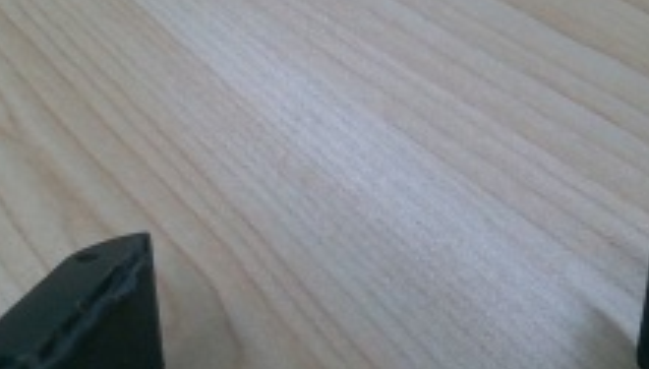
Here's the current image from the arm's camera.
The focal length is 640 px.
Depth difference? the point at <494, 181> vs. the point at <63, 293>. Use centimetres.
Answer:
About 4.6 cm.
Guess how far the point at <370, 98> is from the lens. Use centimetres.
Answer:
About 12.9 cm.
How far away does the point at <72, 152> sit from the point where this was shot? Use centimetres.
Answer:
About 12.4 cm.
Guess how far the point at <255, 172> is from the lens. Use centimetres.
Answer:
About 12.1 cm.
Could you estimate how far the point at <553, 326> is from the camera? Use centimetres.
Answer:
About 10.3 cm.
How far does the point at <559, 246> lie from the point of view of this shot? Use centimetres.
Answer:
About 11.1 cm.
